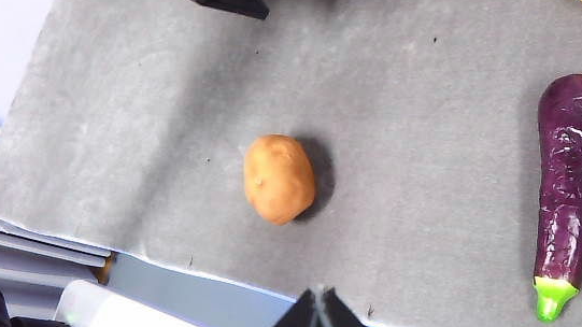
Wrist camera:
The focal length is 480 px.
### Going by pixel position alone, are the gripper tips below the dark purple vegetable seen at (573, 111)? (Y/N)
Y.

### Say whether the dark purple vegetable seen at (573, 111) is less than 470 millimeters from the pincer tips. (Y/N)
Y.

